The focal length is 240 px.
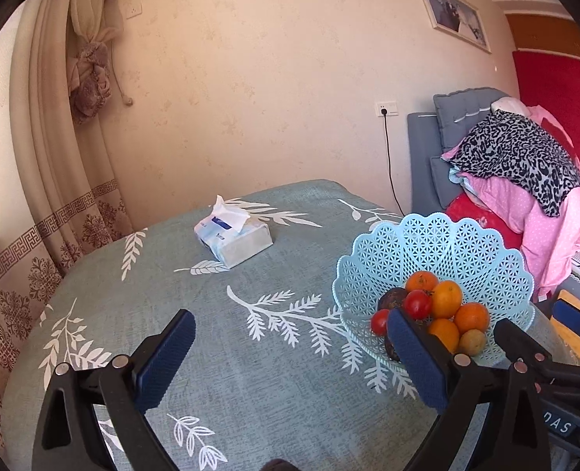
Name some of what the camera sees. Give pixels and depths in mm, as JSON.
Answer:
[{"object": "tissue pack", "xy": [235, 238], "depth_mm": 362}, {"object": "worktop", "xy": [231, 374], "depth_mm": 207}, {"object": "basket", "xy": [449, 246], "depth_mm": 259}]

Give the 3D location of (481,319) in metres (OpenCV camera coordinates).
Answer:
(0.175, 0.075, 0.157)

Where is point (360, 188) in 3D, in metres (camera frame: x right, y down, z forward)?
(0.425, -0.283, 1.390)

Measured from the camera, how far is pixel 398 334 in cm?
9.3

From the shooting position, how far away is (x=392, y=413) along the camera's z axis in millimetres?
144

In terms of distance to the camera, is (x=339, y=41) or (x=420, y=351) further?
(x=339, y=41)

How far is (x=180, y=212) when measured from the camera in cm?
111.8

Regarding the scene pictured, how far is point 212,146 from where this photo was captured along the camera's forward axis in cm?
105.4

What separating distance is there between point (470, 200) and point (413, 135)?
21.74 inches

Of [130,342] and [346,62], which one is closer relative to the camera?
[130,342]

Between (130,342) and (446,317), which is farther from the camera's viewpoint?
(130,342)

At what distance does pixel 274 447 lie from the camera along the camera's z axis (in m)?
0.136

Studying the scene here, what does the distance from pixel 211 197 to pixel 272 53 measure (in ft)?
2.661

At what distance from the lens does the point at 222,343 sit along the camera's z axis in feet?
0.802

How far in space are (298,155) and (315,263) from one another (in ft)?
3.192

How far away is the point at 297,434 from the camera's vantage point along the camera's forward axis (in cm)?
14.5

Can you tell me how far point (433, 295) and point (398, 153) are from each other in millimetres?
1442

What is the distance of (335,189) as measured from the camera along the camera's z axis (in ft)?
1.837
